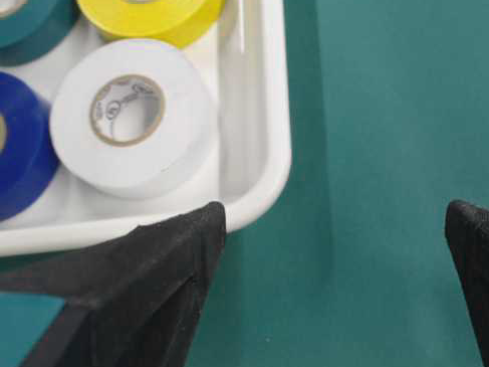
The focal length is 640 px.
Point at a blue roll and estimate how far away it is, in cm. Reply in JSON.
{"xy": [27, 156], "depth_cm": 29.7}
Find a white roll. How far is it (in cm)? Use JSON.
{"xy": [135, 114], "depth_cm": 31.5}
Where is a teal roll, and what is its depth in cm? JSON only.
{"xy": [38, 8], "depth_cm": 32.0}
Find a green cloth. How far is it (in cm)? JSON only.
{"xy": [27, 315], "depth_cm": 9.3}
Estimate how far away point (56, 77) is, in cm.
33.0
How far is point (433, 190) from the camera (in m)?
0.28
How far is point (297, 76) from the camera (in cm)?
31.0
